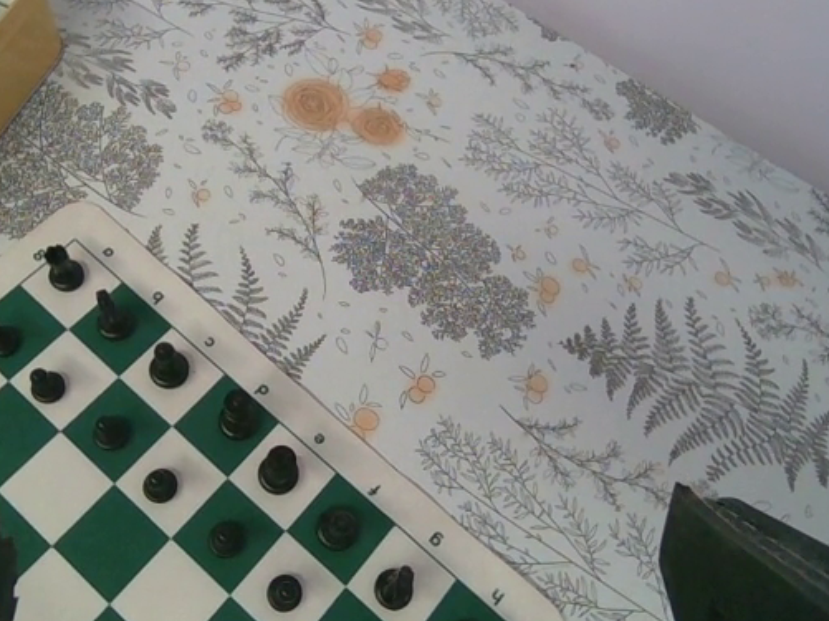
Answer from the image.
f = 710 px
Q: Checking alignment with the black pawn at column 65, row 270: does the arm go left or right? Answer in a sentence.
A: For alignment with the black pawn at column 65, row 270, the direction of travel is left.
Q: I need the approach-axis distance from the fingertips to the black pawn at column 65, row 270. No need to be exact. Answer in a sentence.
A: Depth-wise, along the approach, the black pawn at column 65, row 270 lies in front of the fingers by 0.26 m.
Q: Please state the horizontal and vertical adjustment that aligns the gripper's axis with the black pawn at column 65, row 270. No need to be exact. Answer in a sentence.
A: The sideways and vertical offset from the gripper's axis to the black pawn at column 65, row 270 is 0.15 m left and 0.07 m down.
